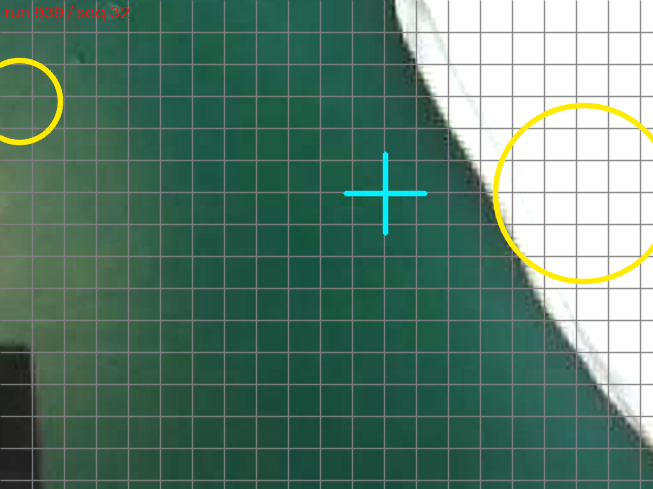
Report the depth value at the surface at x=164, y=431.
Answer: 270 millimetres.
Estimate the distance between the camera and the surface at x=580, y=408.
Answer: 255 millimetres.
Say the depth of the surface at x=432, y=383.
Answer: 260 millimetres.
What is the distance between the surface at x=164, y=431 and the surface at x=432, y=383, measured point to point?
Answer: 57 millimetres.
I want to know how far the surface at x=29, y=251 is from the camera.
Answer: 265 millimetres.
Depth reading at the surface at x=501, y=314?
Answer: 254 millimetres.
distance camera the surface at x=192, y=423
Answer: 268 millimetres.
